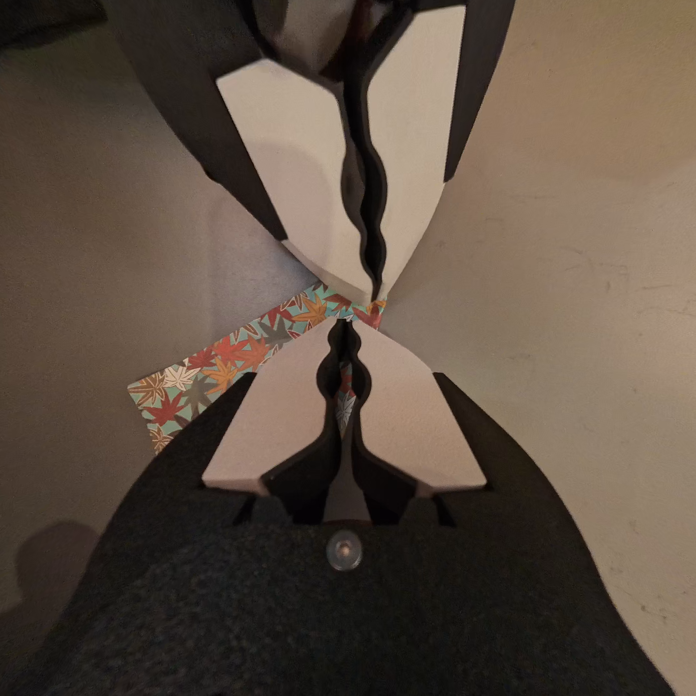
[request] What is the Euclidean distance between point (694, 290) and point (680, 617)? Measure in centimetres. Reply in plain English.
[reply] From point (694, 290) to point (680, 617) it is 15.9 centimetres.
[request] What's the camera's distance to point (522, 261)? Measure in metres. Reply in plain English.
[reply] From the viewpoint of this photo, point (522, 261) is 0.145 metres away.
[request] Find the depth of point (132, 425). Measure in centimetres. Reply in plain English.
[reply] Along the camera's viewing axis, point (132, 425) is 14.7 centimetres out.
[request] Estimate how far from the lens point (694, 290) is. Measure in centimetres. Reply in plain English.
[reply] From the viewpoint of this photo, point (694, 290) is 14.3 centimetres away.
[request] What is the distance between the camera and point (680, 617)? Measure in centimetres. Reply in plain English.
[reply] Point (680, 617) has a depth from the camera of 14.2 centimetres.
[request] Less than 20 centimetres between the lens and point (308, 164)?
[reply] yes
